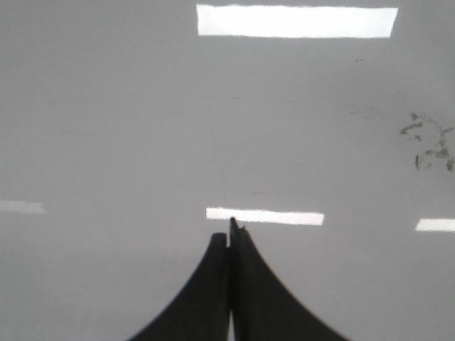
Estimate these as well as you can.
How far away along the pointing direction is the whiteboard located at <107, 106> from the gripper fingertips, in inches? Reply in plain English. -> Projected onto the approach axis, the distance from the fingertips to the whiteboard located at <107, 106> comes to 10.3 inches.
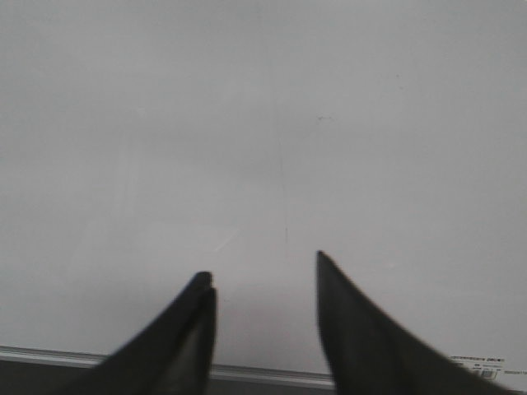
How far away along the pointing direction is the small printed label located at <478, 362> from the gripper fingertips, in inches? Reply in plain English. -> Projected onto the approach axis, the distance from the fingertips to the small printed label located at <478, 362> comes to 7.7 inches.
